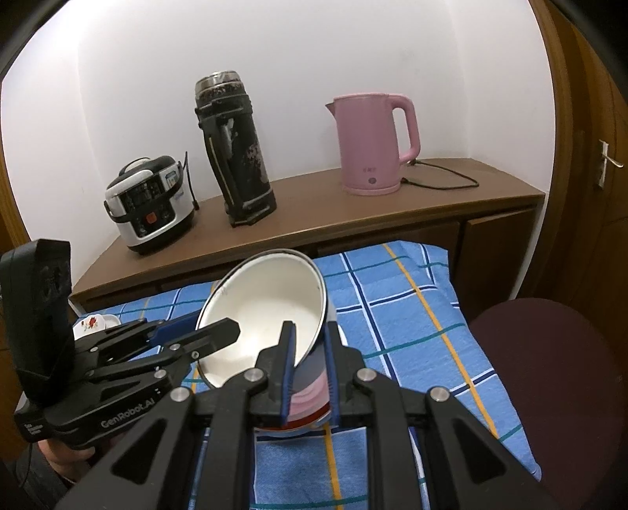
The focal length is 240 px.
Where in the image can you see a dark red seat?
(549, 372)

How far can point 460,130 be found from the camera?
2.211 ft

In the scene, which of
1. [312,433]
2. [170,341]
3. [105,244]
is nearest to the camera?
[170,341]

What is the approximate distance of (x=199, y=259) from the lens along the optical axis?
431mm

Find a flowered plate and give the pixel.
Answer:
(94, 323)

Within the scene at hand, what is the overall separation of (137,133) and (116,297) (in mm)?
555

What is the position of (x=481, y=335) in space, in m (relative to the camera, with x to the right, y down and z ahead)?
(0.347, 0.134, 0.371)

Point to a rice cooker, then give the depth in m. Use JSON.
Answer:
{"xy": [151, 206], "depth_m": 0.438}

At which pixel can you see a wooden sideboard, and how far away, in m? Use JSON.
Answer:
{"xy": [314, 219], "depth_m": 0.454}

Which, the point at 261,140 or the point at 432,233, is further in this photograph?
the point at 261,140

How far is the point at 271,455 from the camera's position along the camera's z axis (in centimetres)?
18.1

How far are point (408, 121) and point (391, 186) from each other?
163 millimetres

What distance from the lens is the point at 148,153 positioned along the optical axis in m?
0.624

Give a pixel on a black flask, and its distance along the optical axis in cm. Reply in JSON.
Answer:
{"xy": [235, 153], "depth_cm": 41.7}

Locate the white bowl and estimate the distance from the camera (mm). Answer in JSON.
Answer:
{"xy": [259, 314], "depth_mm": 184}

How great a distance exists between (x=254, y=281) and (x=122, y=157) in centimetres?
85.2

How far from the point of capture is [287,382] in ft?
0.256

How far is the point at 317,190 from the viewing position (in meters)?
0.592

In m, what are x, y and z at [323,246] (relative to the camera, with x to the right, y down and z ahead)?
(0.031, -0.041, 0.451)

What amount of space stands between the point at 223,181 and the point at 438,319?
436 millimetres

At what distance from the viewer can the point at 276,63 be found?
0.525 m

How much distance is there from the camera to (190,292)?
411mm

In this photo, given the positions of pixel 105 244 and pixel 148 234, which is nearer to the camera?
pixel 148 234
